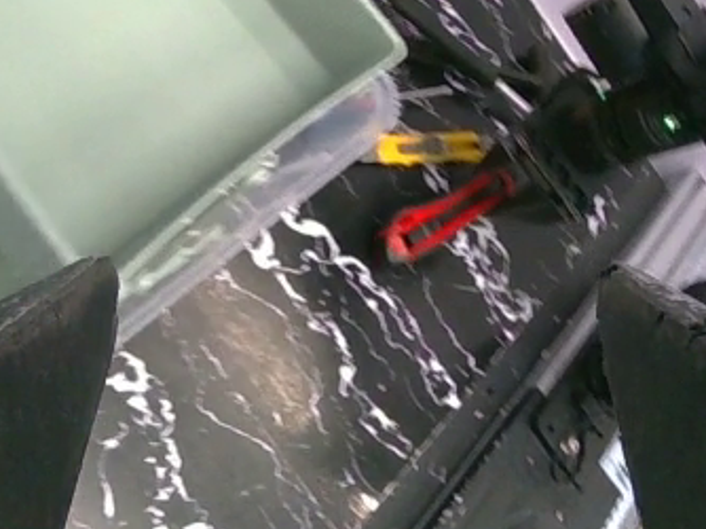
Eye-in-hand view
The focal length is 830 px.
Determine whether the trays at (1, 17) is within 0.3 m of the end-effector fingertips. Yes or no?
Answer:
Yes.
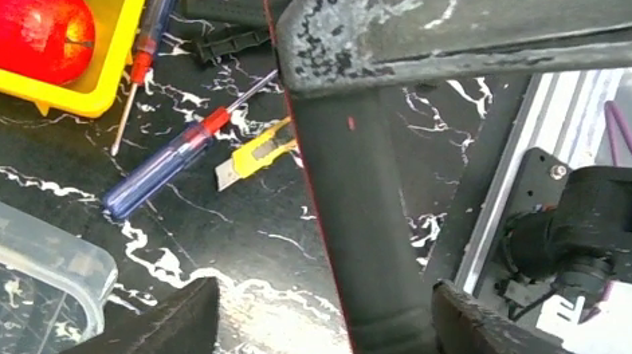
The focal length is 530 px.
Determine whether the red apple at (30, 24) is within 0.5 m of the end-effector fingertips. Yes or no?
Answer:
Yes.
